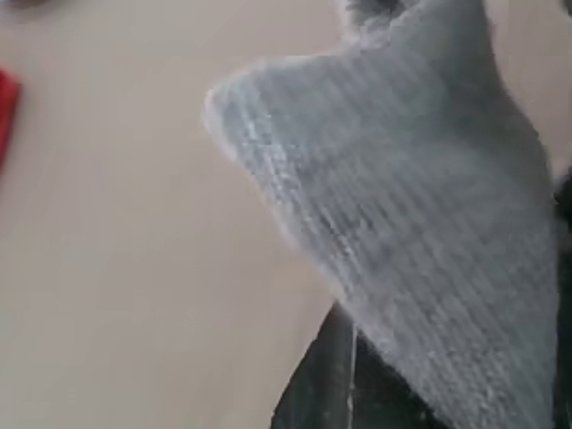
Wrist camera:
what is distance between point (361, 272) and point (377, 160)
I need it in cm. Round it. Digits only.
1
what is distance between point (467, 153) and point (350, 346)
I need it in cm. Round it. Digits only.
2
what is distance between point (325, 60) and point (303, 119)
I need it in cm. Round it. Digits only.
1
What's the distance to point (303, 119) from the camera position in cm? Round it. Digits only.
7
